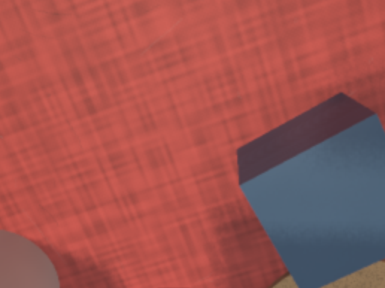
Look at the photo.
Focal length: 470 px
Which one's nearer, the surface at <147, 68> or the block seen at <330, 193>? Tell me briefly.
I'd say the block seen at <330, 193>.
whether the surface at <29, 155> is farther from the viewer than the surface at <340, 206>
Yes
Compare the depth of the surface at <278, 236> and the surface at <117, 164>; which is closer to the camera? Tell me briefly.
That would be the surface at <278, 236>.
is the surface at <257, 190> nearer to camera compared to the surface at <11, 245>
Yes
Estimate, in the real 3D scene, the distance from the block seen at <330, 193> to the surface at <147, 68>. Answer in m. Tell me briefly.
Around 0.091 metres.
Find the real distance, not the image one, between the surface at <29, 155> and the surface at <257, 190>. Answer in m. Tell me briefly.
It comes to 0.110 metres.
